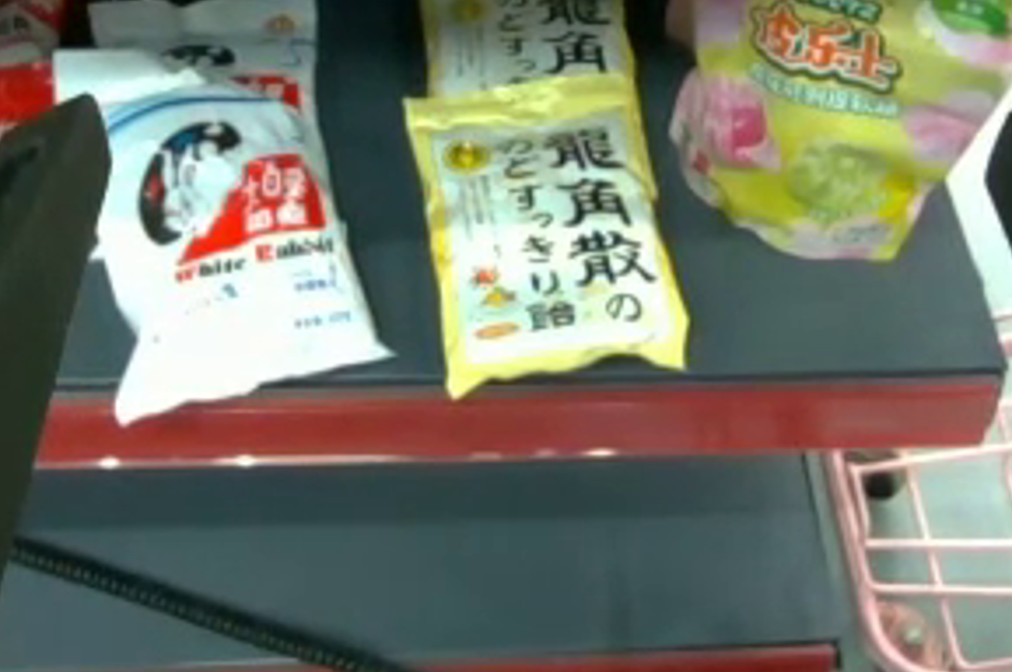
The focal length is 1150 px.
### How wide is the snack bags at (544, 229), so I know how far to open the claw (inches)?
4.8 in

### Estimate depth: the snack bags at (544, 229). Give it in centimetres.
61.7 cm

